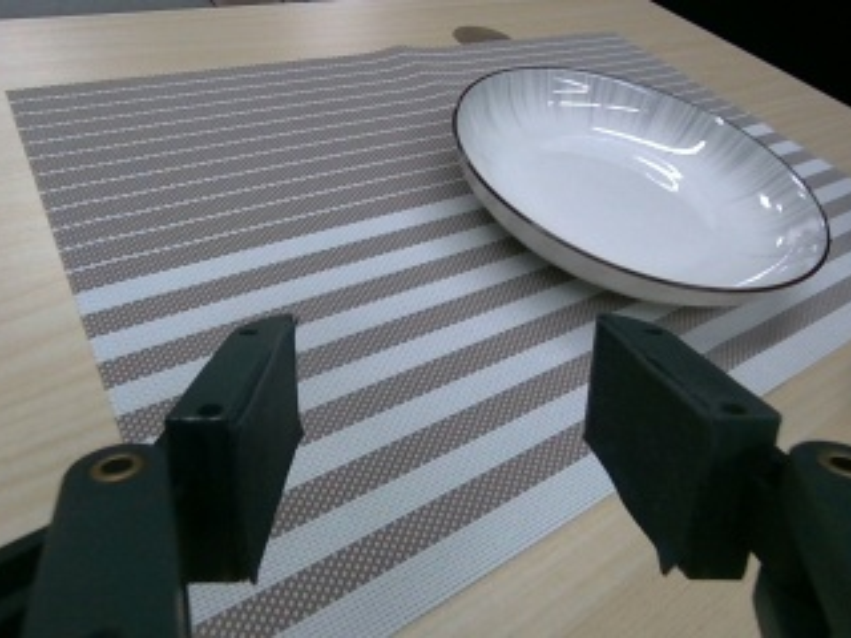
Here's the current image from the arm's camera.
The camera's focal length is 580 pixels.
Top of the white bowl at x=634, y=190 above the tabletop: 3.4 cm
